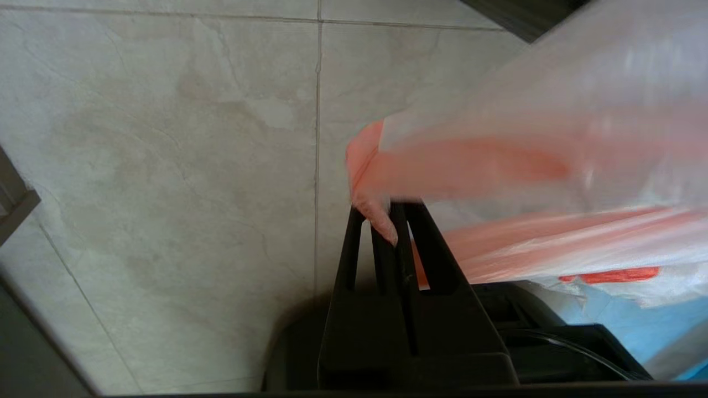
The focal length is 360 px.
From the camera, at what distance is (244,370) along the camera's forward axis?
0.65 m

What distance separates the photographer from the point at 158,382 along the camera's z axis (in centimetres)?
62.0

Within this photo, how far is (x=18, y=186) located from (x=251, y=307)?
313 mm

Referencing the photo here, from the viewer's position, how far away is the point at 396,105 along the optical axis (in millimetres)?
392

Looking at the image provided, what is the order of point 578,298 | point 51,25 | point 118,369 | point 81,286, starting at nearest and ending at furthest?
1. point 51,25
2. point 81,286
3. point 118,369
4. point 578,298

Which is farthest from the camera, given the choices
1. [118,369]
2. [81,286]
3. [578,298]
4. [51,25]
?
[578,298]

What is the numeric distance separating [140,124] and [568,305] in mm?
806

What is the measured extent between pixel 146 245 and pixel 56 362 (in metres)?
0.25

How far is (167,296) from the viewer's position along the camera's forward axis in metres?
0.50

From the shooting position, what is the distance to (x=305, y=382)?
44.3cm

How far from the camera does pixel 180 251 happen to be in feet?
1.51

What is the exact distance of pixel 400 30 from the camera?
0.34 meters

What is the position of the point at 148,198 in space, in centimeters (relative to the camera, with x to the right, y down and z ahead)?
(-23.1, -0.5, 40.6)

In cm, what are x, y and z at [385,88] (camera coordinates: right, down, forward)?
(3.4, -12.0, 37.8)

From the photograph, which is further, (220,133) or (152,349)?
(152,349)

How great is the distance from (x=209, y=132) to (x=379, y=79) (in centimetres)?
18.4

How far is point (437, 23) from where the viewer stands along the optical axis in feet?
1.14

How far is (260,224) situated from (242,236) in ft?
0.10

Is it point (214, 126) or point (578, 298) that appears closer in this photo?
point (214, 126)

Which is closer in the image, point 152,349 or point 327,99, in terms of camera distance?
point 327,99

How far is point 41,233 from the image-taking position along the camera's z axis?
407mm

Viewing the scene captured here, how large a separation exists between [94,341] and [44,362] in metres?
0.06

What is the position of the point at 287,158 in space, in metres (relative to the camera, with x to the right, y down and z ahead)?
(-0.074, -0.050, 0.408)
